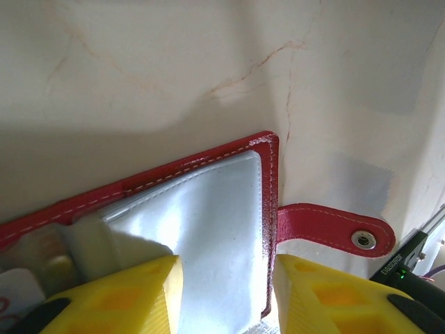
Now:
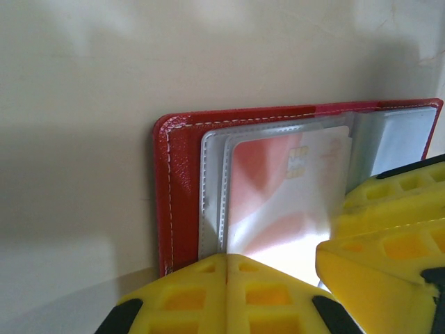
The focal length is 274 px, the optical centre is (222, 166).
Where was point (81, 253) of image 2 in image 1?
out of view
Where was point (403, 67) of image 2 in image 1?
[165, 113]
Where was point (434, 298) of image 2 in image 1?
out of view
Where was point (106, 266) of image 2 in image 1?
out of view
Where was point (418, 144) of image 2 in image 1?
[250, 200]
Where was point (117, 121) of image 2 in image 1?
out of view
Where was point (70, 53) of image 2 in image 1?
out of view
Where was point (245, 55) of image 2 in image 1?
out of view
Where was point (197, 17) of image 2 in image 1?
out of view
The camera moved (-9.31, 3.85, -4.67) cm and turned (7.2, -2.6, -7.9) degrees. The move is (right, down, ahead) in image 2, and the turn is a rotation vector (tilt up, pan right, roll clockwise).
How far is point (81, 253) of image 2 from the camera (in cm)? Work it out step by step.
In image 1: out of view, so can't triangulate
Depth by eye ≈ 7.3 cm
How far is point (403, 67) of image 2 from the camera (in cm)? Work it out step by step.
In image 1: (165, 113)
Lens distortion: small
Corrected for the turn = (165, 113) rotated by (-7.2, 2.6, 7.9) degrees = (184, 142)
Parallax in x = 184 − 403 = -219 px
Pixels from centre = 184 − 222 = -38 px
Depth = (focal length × move right − pixels from centre × move ahead) ÷ parallax = (274 × (-9.31) − (-38) × (-4.67)) ÷ (-219) = (-2550.94 − 177.46) ÷ (-219) = -2728.4 ÷ (-219) = 12.5 cm
